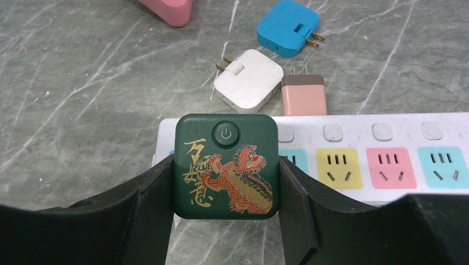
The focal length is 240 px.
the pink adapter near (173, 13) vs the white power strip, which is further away pink adapter
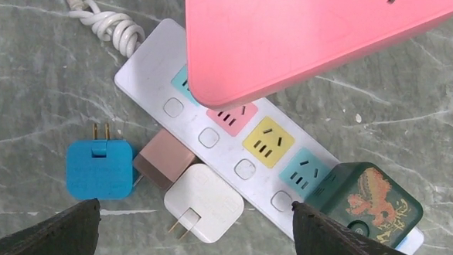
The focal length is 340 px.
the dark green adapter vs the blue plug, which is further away blue plug
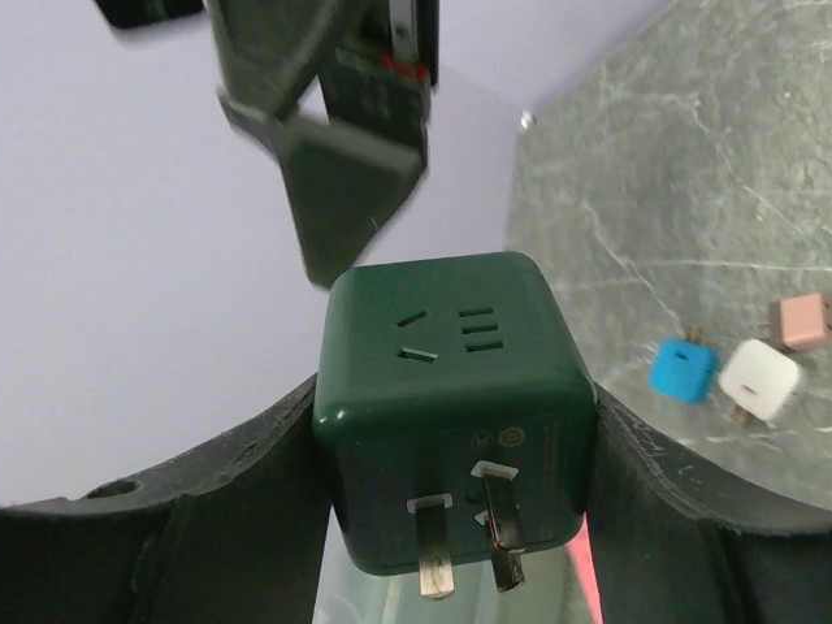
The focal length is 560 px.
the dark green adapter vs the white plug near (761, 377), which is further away white plug
